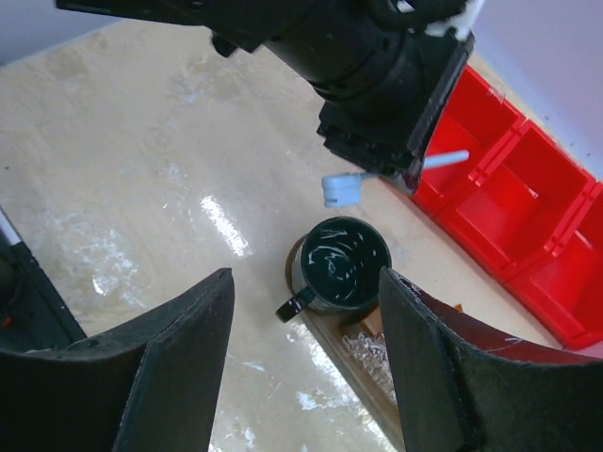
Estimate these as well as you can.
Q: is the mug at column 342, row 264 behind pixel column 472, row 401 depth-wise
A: yes
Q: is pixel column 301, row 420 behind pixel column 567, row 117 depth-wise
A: no
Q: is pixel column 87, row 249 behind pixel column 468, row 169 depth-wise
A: no
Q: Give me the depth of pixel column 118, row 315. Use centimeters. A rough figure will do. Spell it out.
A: forty centimetres
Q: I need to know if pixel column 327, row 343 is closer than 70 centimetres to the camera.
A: yes
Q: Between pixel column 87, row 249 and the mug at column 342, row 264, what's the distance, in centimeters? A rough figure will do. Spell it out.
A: twenty-nine centimetres
